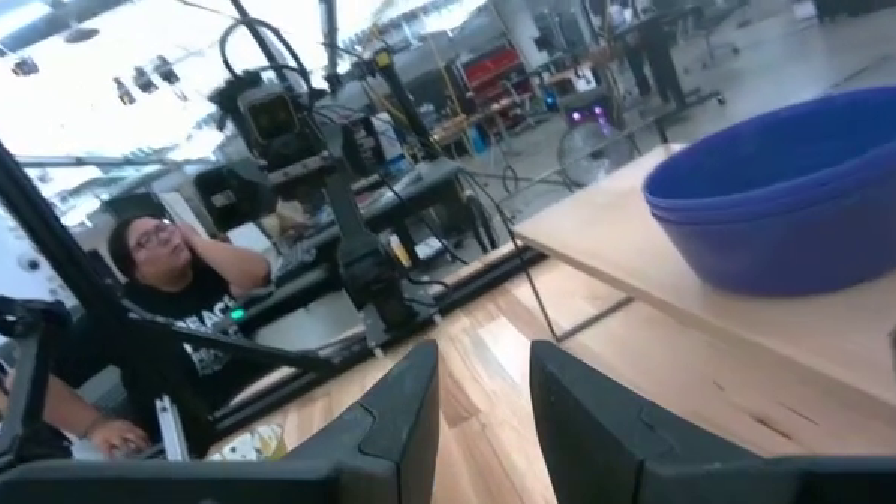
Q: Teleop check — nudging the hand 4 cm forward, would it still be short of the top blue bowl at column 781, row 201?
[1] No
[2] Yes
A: [2]
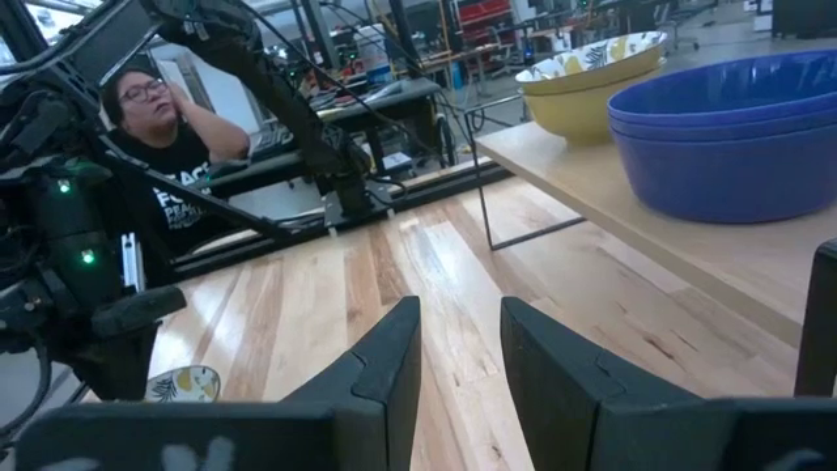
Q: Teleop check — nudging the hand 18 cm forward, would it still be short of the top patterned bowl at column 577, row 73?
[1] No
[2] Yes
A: [2]
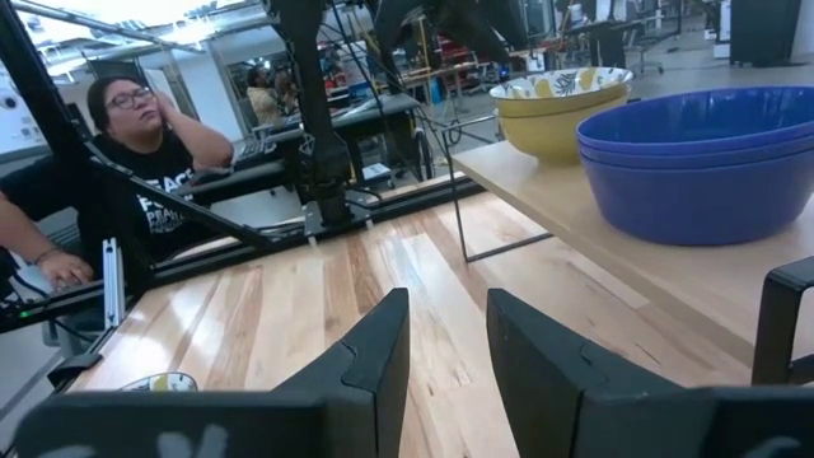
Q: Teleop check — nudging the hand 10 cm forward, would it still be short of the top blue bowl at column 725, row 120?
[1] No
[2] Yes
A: [2]
